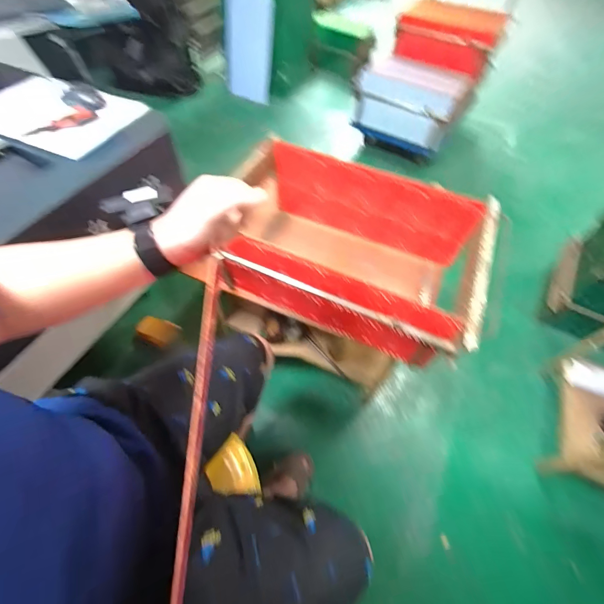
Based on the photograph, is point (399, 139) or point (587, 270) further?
point (399, 139)

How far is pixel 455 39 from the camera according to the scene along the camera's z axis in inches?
71.94

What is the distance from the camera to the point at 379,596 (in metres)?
0.954

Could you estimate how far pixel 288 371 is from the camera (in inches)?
47.14

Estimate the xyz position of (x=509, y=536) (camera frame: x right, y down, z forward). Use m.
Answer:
(0.683, 0.773, 1.036)

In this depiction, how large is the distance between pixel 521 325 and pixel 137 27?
290.5cm

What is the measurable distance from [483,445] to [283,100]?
2.603 meters

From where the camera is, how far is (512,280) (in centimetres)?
150.9

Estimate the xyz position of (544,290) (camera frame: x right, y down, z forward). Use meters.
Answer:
(1.084, -0.051, 1.405)

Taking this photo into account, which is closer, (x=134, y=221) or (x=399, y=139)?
(x=134, y=221)

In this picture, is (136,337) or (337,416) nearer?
(337,416)

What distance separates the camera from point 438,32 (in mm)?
1821

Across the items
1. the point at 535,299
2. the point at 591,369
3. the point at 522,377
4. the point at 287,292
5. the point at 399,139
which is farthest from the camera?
the point at 399,139

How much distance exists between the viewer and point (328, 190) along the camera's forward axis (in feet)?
2.811

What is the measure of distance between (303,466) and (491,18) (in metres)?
2.690

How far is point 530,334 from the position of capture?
135.6 cm

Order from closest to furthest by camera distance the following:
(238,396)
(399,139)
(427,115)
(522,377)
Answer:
1. (238,396)
2. (522,377)
3. (427,115)
4. (399,139)

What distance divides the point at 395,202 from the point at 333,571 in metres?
0.754

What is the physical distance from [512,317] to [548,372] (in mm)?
265

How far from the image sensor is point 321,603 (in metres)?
0.450

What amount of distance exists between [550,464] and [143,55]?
10.268 feet

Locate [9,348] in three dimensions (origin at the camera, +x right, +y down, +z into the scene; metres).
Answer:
(-0.526, 0.084, 0.565)

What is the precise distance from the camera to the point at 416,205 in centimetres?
77.3
